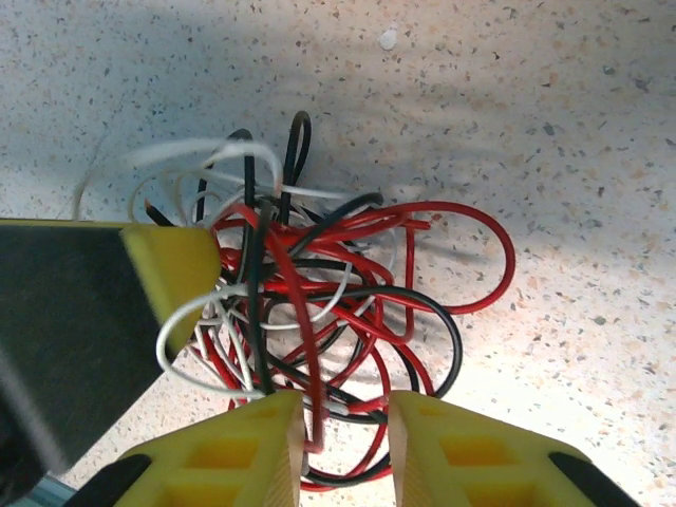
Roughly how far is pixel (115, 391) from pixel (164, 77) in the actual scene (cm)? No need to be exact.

About 16 centimeters apart.

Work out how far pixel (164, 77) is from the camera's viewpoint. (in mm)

Depth: 204 millimeters.

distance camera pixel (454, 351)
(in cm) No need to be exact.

15 centimeters or so.

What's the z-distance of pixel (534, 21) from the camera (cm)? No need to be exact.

I'd say 15 centimeters.

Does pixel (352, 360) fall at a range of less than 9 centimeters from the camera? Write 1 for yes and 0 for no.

0

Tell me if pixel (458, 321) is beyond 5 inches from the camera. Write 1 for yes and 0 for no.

1

